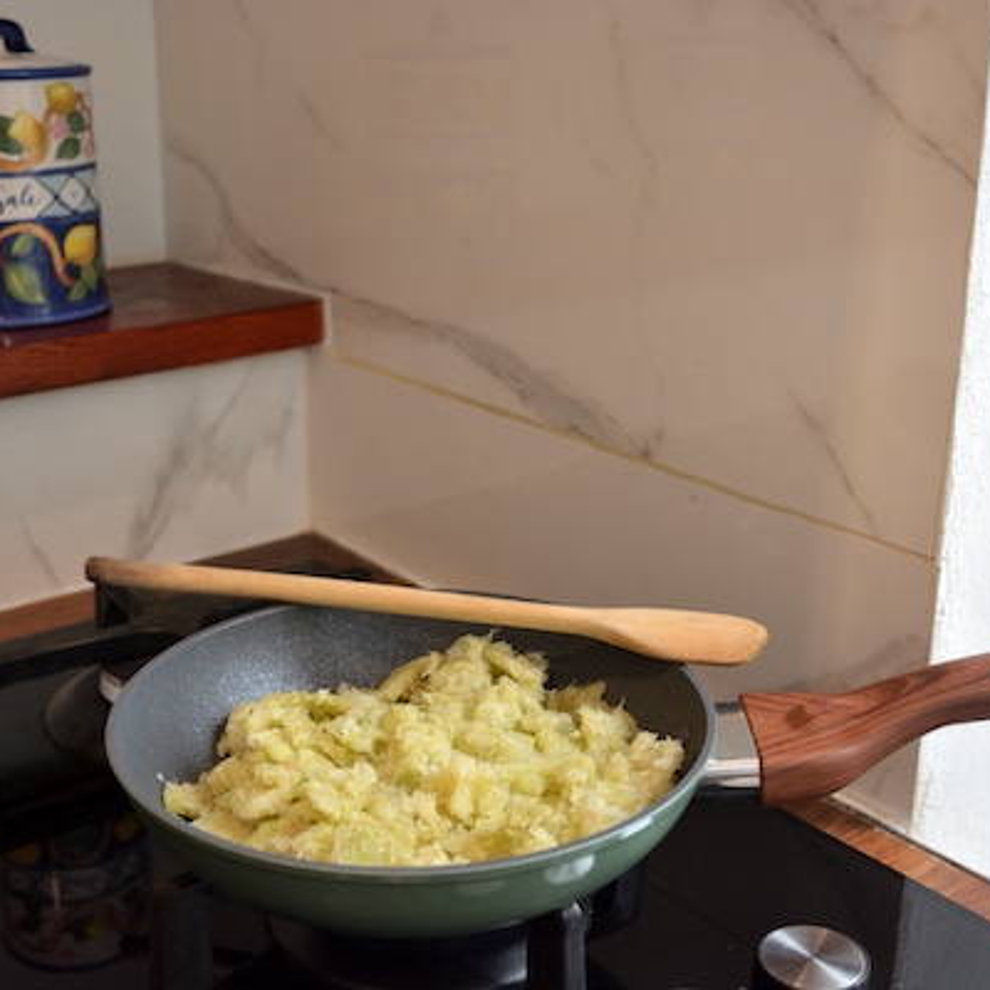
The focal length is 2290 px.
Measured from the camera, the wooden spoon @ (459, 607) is 998 millimeters away.
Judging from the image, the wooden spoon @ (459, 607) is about 294 millimeters long.
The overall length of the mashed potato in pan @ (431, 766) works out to 212 millimeters.
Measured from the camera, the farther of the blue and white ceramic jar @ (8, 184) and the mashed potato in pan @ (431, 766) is the blue and white ceramic jar.
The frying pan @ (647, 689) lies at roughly 991 millimeters from the camera.
